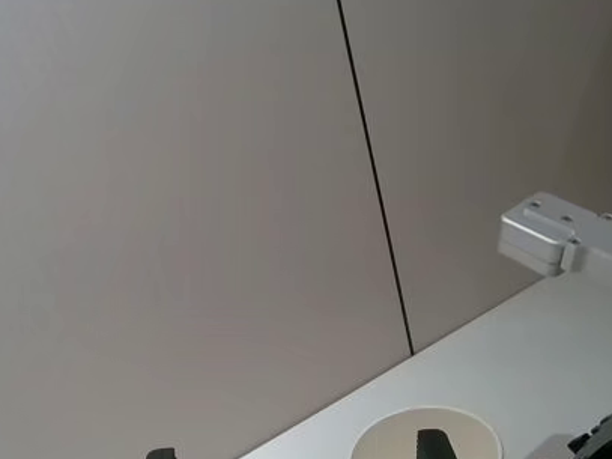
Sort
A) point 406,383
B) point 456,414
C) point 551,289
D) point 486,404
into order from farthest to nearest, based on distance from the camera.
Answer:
point 551,289, point 406,383, point 486,404, point 456,414

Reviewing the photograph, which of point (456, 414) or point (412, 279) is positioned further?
point (412, 279)

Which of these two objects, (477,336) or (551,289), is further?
(551,289)

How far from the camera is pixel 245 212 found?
50.7 cm

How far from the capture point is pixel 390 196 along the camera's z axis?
1.925 feet

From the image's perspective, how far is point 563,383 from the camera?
54.7 centimetres

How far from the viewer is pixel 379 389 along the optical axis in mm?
591

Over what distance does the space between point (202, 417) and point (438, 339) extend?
278 millimetres

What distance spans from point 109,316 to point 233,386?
13.5cm

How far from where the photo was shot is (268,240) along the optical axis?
0.523m

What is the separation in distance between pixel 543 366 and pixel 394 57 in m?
0.325

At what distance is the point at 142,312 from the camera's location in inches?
18.56

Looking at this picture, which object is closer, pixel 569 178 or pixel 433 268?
pixel 433 268

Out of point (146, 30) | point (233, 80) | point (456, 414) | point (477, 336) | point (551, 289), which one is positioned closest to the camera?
point (456, 414)

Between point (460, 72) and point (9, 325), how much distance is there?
47.3 cm

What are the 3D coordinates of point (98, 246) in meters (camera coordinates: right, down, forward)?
(-0.159, 0.013, 0.445)

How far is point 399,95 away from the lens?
0.573 metres

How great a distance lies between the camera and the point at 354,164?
1.833 ft

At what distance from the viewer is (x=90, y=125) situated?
1.409 ft

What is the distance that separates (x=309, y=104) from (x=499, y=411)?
0.319 meters

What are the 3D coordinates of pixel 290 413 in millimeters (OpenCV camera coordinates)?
(-15, 177, 565)

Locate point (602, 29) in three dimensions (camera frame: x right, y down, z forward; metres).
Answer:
(0.338, -0.228, 0.706)

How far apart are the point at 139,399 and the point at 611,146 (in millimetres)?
635
